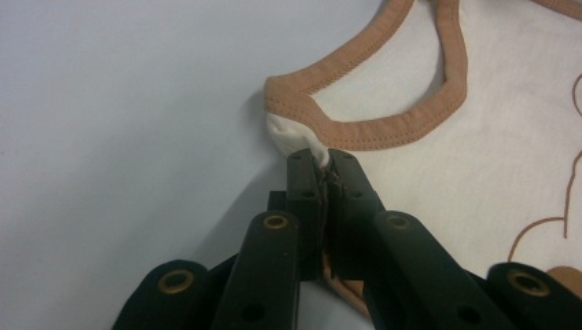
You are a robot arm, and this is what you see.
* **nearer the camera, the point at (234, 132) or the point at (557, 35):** point at (234, 132)
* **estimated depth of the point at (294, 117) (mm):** 98
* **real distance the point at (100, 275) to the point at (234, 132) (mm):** 64
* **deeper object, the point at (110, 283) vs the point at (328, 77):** point at (328, 77)
